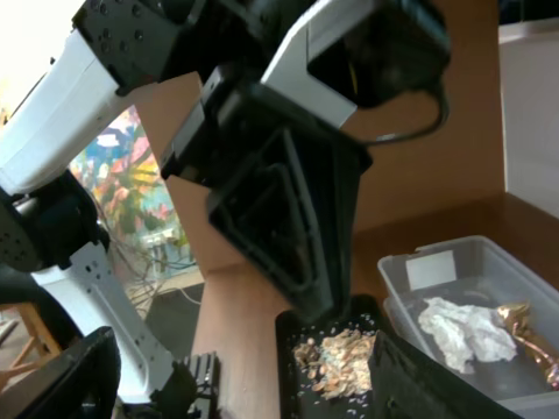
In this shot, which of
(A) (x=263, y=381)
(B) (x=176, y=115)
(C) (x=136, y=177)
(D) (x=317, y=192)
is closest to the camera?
(D) (x=317, y=192)

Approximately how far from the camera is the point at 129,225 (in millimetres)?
2654

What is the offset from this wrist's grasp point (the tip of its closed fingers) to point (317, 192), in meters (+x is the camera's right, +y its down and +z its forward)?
(0.025, -0.042, 0.063)

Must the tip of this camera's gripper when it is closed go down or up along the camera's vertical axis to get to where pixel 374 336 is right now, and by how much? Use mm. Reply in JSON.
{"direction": "down", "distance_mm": 184}

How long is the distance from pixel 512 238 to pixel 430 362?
88.6 centimetres

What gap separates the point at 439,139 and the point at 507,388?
58.5 centimetres

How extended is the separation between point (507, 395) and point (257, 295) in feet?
1.638

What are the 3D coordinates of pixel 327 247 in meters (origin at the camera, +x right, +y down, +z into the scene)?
(0.018, 0.015, 0.150)

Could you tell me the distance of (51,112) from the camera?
281mm

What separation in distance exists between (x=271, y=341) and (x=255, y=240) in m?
0.597

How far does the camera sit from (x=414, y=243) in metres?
0.902

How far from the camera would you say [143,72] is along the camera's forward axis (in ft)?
0.768

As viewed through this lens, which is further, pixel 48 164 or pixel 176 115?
pixel 176 115

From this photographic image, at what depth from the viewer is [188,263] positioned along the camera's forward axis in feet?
9.169

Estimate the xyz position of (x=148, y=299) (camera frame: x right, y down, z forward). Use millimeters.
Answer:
(-909, 625, 2539)

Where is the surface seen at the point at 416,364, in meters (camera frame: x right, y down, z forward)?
(0.026, 0.030, 0.076)

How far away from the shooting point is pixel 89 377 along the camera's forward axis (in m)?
0.073

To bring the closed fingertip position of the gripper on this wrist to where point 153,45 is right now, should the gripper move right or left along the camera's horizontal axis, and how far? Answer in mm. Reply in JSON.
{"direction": "left", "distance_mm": 68}

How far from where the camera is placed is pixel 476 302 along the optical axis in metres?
0.683

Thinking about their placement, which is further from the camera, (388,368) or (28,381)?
(388,368)

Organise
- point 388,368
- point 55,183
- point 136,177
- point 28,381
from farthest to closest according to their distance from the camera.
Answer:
point 136,177, point 55,183, point 388,368, point 28,381

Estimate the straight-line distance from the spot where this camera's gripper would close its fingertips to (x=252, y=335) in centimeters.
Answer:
69.3

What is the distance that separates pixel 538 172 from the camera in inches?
34.67

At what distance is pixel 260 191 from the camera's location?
0.174 m

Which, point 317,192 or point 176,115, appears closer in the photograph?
point 317,192

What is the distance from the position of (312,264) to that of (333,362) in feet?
1.777

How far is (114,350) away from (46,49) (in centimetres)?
252.0
